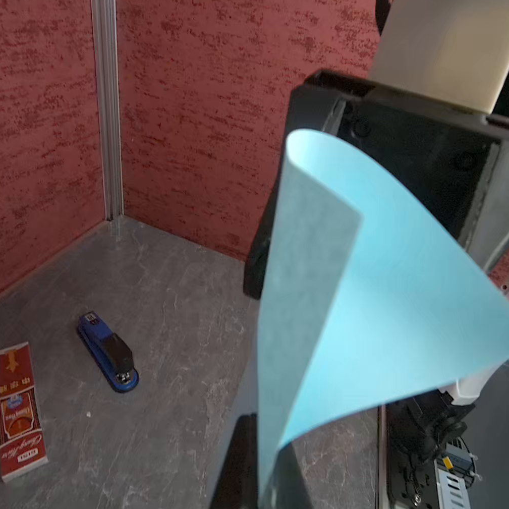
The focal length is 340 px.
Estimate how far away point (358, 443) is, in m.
0.546
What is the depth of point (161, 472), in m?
0.462
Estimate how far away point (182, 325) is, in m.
0.665
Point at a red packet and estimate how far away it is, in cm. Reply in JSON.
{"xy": [16, 408], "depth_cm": 47.4}
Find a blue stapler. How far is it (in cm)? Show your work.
Position in the image: (109, 353)
Edges: (85, 313), (134, 387)
Size in pixels = √((134 − 85)² + (387 − 313)²) = 89 px
Physical size ≈ 15.1 cm
Distance from the camera = focal length × physical size ÷ size in pixels = 340 × 15.1 ÷ 89 = 57.7 cm
